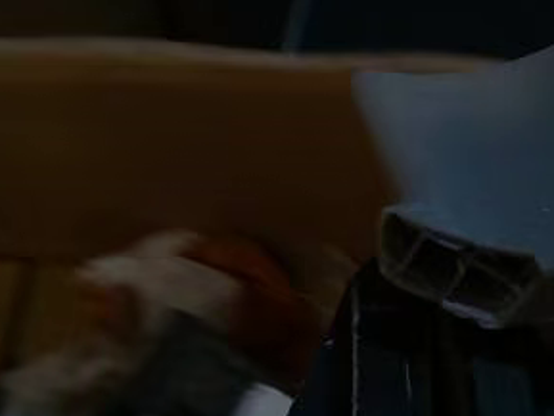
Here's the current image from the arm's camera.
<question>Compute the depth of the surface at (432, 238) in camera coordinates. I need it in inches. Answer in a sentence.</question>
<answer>The estimated depth of the surface at (432, 238) from the camera is 3.2 inches.</answer>
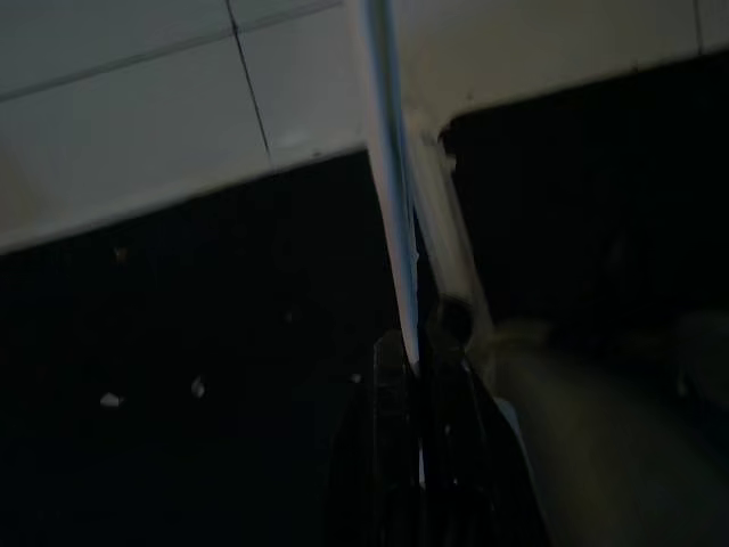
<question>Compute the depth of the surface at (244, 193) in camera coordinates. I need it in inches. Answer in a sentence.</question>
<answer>The estimated depth of the surface at (244, 193) from the camera is 26.3 inches.</answer>
